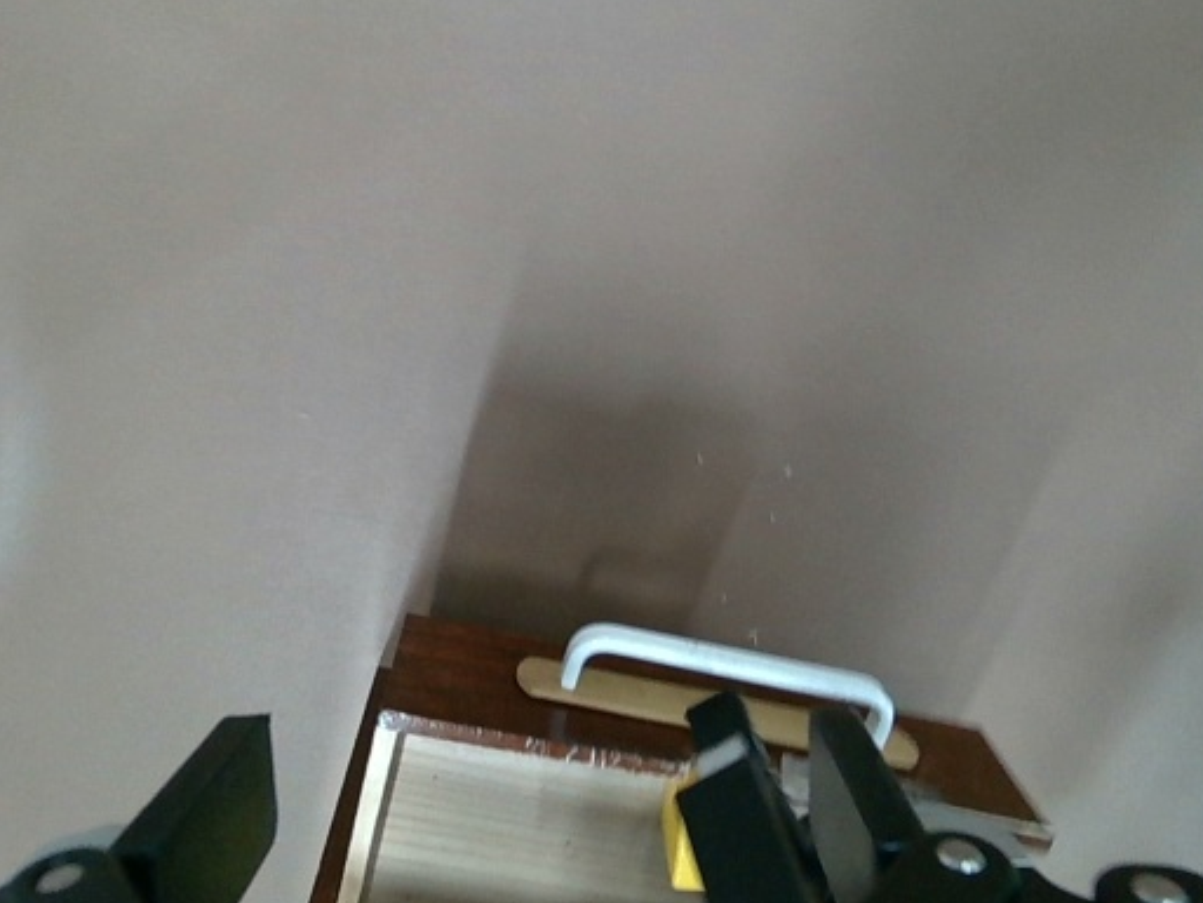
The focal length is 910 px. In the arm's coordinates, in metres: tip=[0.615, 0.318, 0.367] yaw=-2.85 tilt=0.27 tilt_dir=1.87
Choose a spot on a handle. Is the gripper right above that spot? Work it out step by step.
Handle: pixel (720, 657)
Going straight down, the gripper lands at: (574, 255)
Offset right in the picture ≈ 0.068 m
Offset up in the picture ≈ -0.164 m
Picture right, in the arm's axes = (cos(yaw), sin(yaw)) = (cos(-2.85), sin(-2.85)) = (-0.958, -0.287)
Picture up, in the arm's axes = (-sin(yaw), cos(yaw)) = (0.287, -0.958)
Move = offset right × picture right + offset up × picture up = 0.068 × (-0.958, -0.287) + (-0.164) × (0.287, -0.958) = (-0.112, 0.138) m
Goal = tip + move = (0.615, 0.318) + (-0.112, 0.138) = (0.503, 0.456) m
Length of the move = √((-0.112)² + 0.138²) = 0.178 m
Lined up (within 0.02 m)? 0.178 ≥ 0.02, so no
